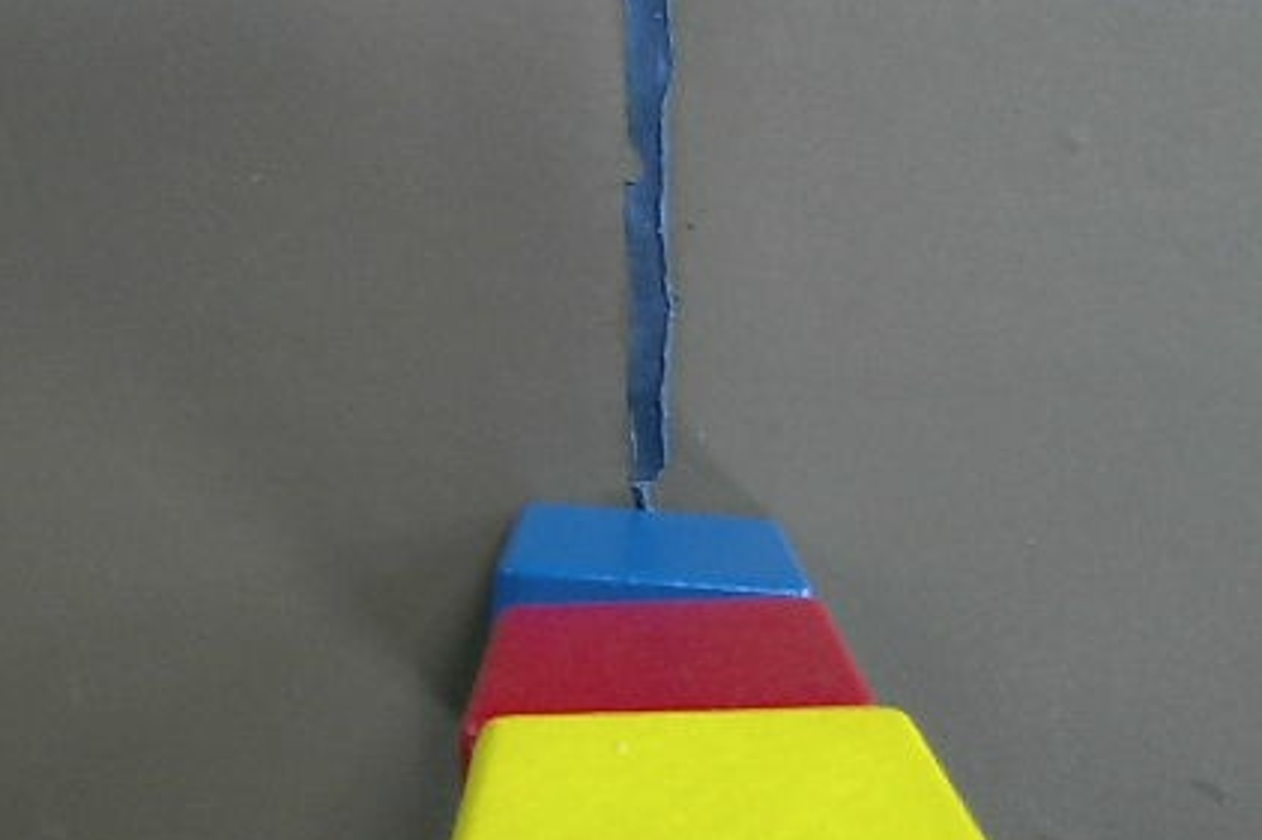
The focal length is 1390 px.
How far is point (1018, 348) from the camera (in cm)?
26.8
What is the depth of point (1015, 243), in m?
0.267
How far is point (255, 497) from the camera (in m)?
0.267
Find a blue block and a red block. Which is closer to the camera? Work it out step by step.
Blue block: pixel (572, 554), depth ~ 23.0 cm
Red block: pixel (746, 653), depth ~ 19.3 cm
Compare the depths: 19.3 < 23.0
Closer to the camera: red block
